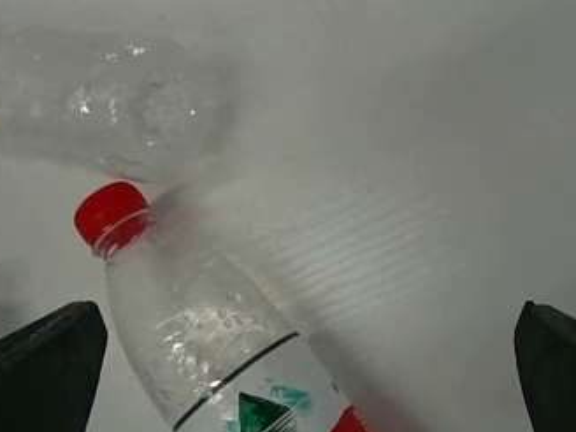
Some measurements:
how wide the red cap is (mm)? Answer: 31
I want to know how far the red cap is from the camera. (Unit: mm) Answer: 297
